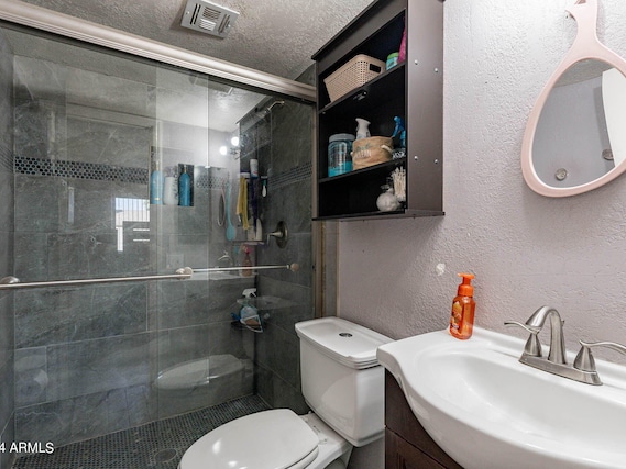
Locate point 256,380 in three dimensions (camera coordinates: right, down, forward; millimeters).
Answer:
(-333, 882, 1943)

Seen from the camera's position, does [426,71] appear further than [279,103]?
No

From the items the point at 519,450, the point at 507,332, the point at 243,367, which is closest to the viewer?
the point at 519,450

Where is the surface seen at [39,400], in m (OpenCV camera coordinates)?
(-1.42, 0.87, 1.74)

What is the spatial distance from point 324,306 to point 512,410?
1032mm

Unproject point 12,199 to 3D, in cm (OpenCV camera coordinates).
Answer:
(-145, -17, 162)

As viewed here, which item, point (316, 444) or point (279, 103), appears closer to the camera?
point (316, 444)

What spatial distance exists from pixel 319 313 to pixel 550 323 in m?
1.11

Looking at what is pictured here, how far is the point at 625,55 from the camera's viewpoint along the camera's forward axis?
26.2 inches

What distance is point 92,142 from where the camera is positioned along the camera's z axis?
68.6 inches

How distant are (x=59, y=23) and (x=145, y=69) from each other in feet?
1.18

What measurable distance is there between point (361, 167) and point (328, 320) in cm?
73

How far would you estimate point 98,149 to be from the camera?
1759 millimetres

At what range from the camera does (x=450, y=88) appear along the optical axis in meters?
1.04

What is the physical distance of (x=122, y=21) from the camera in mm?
1476

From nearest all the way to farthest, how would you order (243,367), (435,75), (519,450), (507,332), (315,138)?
1. (519,450)
2. (507,332)
3. (435,75)
4. (315,138)
5. (243,367)

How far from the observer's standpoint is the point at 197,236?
1.74m

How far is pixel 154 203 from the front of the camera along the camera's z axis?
175 centimetres

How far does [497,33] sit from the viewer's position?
907mm

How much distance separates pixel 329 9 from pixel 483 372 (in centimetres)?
145

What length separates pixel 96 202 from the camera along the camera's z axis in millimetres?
1755

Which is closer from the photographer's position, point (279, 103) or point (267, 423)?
point (267, 423)

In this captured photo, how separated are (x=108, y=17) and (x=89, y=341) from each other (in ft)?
5.38
